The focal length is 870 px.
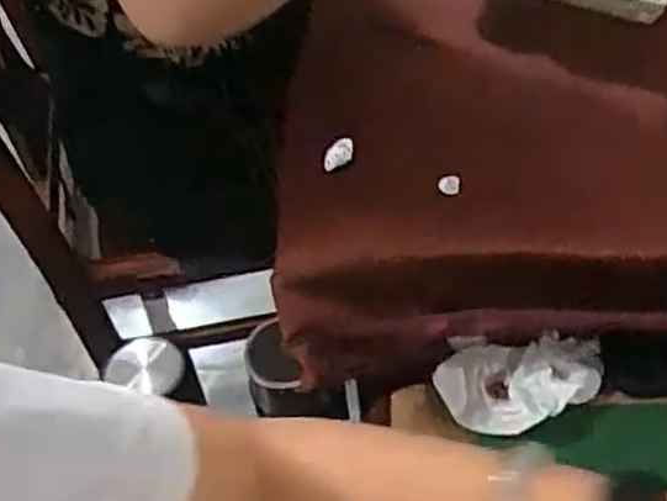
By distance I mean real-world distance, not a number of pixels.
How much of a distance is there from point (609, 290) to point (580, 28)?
0.744ft

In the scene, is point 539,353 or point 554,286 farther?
point 539,353

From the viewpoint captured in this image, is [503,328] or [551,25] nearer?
[503,328]

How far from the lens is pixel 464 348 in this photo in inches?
20.51

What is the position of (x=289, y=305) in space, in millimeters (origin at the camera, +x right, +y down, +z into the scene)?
(-24, 30, 474)

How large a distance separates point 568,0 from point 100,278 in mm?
626

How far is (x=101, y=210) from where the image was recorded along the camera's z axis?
100.2cm

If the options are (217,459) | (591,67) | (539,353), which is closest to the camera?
(217,459)

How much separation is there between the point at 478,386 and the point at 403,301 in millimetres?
96

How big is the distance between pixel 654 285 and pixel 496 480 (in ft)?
0.590

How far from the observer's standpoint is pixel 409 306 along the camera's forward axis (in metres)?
0.471

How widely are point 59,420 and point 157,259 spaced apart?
729mm

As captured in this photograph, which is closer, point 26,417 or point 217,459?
point 26,417

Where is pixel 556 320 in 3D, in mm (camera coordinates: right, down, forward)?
(122, 38, 474)

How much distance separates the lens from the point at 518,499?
0.327 m

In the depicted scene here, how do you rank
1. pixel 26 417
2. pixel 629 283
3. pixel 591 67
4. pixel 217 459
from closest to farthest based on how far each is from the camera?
1. pixel 26 417
2. pixel 217 459
3. pixel 629 283
4. pixel 591 67

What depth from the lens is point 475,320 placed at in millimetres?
477

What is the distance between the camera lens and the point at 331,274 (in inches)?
18.81

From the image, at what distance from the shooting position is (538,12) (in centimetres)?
61.6

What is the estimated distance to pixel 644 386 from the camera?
1.723ft

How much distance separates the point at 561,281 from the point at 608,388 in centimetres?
10.3

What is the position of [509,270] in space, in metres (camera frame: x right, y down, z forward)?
(0.094, 0.011, 0.464)

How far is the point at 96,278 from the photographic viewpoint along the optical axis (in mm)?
1019
